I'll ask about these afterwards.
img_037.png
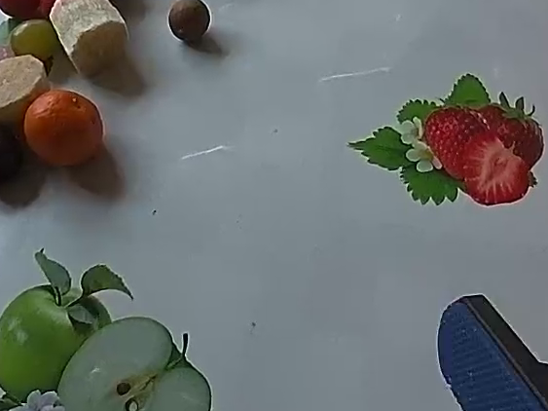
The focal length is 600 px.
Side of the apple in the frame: left.
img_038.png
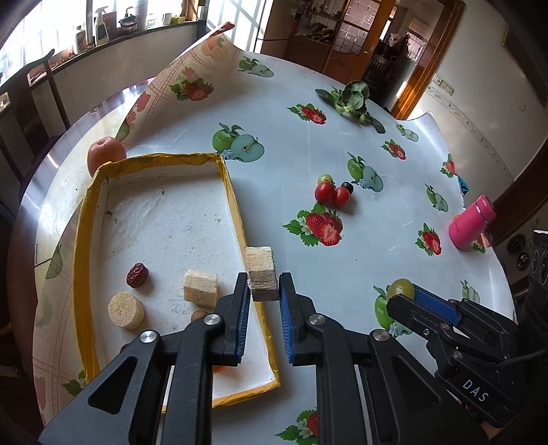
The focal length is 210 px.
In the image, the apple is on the left.
